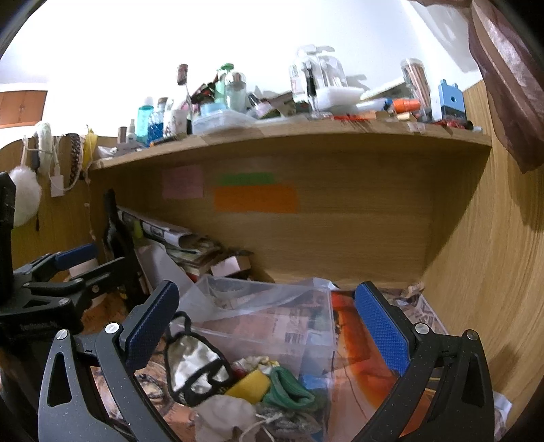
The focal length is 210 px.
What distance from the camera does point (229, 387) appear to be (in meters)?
0.200

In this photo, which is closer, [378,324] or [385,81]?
[378,324]

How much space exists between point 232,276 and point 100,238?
360mm

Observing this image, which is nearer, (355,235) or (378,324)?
(378,324)

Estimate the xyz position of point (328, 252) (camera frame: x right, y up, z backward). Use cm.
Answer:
(13.8, -6.3, -46.0)

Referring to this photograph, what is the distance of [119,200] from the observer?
47.4cm

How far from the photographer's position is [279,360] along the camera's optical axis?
9.81 inches

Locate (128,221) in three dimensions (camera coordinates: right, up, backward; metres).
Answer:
(-0.344, 0.010, -0.441)

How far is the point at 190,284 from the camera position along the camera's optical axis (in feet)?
1.440

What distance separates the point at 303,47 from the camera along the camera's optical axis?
0.319 meters

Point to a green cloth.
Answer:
[289,389]

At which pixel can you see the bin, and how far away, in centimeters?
[265,322], 38.3 centimeters

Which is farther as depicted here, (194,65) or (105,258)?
(194,65)

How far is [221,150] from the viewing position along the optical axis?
1.039 feet

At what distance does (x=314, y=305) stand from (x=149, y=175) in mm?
578

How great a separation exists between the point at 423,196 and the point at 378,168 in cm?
12.3

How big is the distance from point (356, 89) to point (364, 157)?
0.164 meters

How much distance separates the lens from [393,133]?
0.608 ft

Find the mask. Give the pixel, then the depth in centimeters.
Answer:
(195,368), 23.3 centimeters

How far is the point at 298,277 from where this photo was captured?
1.623 ft
